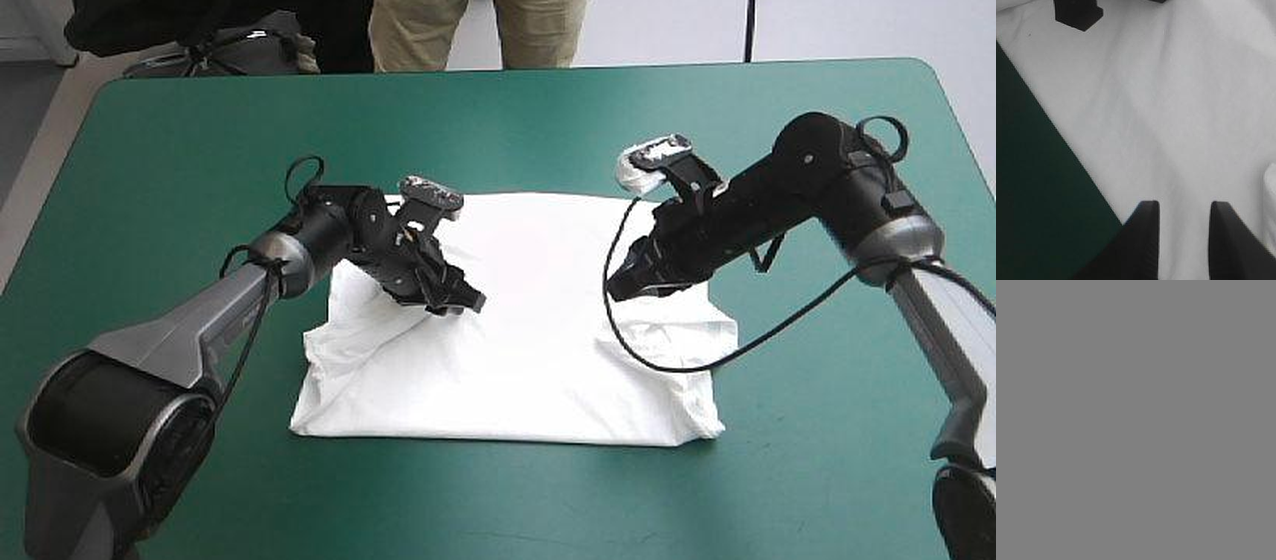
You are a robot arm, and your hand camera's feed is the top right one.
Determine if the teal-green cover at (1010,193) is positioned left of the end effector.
Yes.
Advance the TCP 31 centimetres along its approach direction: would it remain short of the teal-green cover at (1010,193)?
No.
